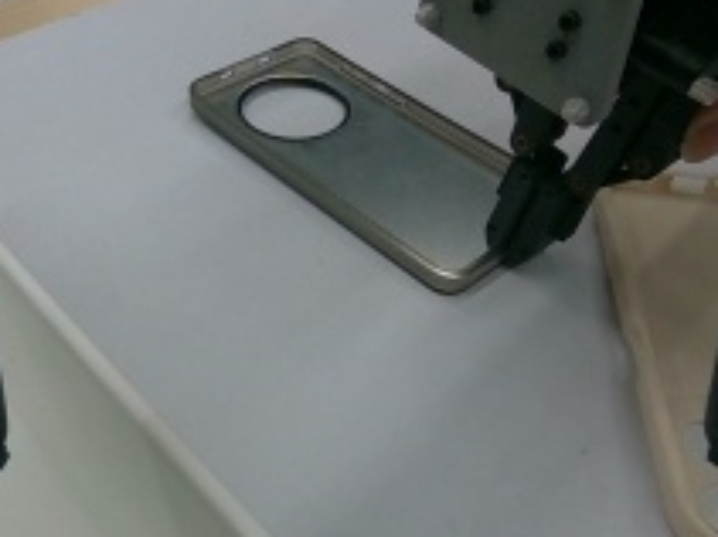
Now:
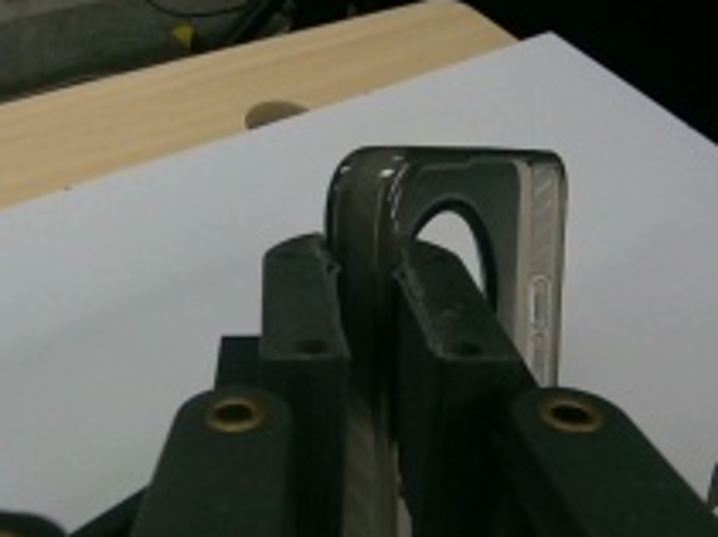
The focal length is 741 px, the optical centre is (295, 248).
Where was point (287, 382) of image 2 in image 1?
on the gripper
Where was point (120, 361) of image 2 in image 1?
[139, 97]
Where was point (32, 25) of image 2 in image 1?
hidden
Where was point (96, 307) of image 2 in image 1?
[114, 73]
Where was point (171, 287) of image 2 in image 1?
[173, 55]
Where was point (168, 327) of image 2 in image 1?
[174, 77]
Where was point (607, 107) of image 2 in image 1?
out of view
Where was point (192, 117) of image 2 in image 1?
out of view
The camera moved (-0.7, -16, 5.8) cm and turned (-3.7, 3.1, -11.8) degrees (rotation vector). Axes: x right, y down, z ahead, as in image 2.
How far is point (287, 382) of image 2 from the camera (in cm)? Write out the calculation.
Same point in image 1: it moves with the camera, so can't triangulate
Estimated depth ≈ 7.9 cm
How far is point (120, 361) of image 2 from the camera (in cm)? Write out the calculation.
Same point in image 1: (139, 97)
Lens distortion: small
With the camera's turn undone = (139, 97) rotated by (3.7, -3.1, 11.8) degrees = (134, 11)
Shift in y = 11 - 361 = -350 px
Pixels from centre = 11 - 248 = -237 px
Depth = (focal length * move down - pixels from centre * move ahead) / shift = (741 * (-16) - (-237) * 5.8) / (-350) = (-11856 - (-1374.6)) / (-350) = -10481.4 / (-350) = 29.9 cm
